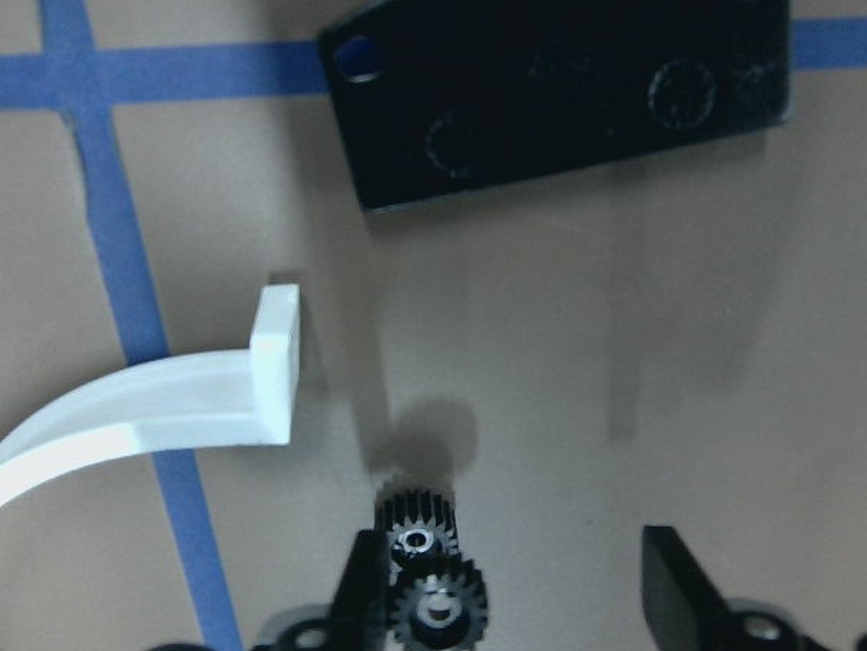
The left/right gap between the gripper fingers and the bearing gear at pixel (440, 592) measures 1.8 centimeters to the left.
